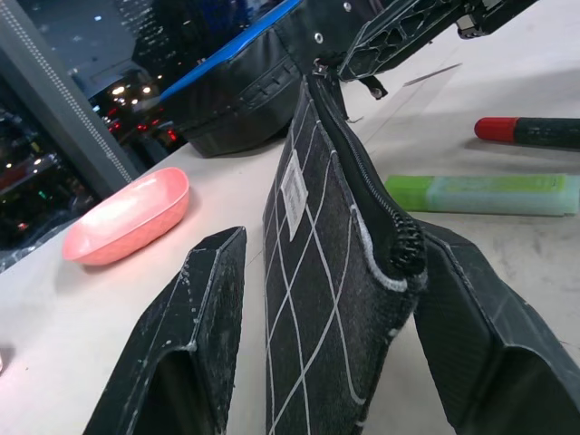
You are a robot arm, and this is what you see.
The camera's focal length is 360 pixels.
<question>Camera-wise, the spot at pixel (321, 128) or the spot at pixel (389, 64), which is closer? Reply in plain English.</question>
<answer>The nearer one is the spot at pixel (321, 128).</answer>
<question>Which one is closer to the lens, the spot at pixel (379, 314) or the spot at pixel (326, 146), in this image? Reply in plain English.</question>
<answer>The spot at pixel (379, 314) is in front.</answer>
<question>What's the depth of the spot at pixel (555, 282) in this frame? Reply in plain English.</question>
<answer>Its depth is about 15.3 centimeters.</answer>
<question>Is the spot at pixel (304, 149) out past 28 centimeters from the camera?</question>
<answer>No</answer>
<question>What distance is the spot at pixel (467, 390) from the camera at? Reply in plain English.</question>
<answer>It's roughly 6.5 centimeters from the lens.</answer>
